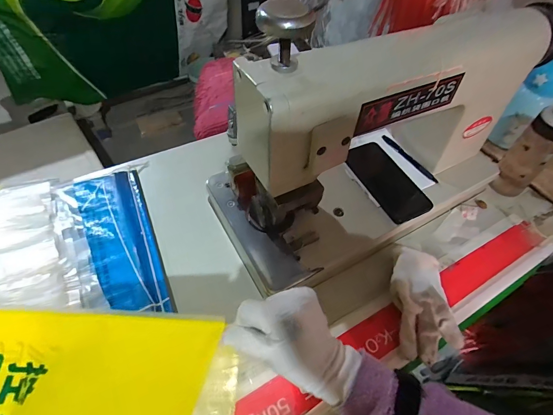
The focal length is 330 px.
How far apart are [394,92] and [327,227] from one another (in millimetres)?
219

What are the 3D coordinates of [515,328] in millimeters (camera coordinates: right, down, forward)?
(786, 398, 1046)

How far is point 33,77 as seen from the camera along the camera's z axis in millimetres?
1467

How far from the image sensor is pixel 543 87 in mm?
590

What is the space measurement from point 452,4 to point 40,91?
5.687 feet

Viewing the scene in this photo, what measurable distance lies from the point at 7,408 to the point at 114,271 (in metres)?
0.178

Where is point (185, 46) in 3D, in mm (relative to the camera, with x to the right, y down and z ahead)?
(-469, -829, 1684)

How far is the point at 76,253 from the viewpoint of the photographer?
0.487m

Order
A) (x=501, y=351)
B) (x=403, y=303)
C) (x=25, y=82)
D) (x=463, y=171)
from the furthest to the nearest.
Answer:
1. (x=25, y=82)
2. (x=501, y=351)
3. (x=463, y=171)
4. (x=403, y=303)

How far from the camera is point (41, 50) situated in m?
1.378

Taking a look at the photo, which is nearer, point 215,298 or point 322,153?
point 322,153

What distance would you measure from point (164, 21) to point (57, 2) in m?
0.415

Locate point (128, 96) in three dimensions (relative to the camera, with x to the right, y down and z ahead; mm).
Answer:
(-787, -590, 1756)

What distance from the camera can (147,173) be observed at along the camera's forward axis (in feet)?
2.075

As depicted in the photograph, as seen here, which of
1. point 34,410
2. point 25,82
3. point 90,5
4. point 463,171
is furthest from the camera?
point 25,82

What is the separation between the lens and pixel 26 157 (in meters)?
1.477

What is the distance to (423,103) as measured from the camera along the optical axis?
15.77 inches

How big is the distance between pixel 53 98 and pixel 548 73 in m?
1.925

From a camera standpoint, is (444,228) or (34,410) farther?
(444,228)

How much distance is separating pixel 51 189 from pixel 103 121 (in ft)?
4.672

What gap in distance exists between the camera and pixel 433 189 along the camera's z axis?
54.5 cm

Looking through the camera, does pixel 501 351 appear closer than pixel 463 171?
No

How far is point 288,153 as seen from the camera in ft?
1.130
